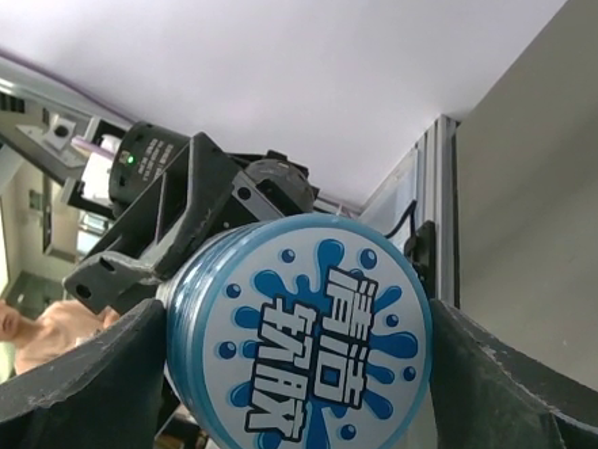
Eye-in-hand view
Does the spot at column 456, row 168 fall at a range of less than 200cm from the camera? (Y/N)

Y

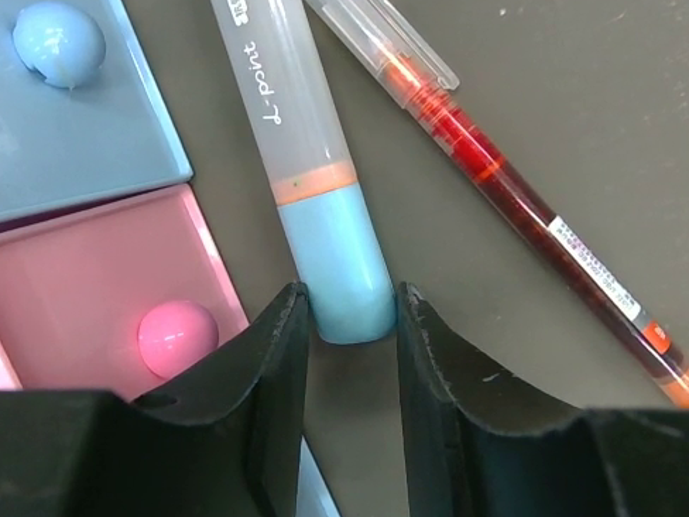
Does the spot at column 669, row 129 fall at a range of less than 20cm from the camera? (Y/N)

Y

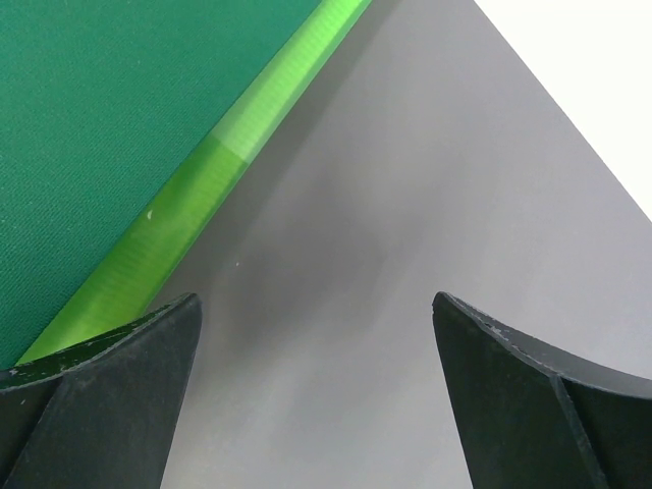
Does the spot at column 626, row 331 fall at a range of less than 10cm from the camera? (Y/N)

N

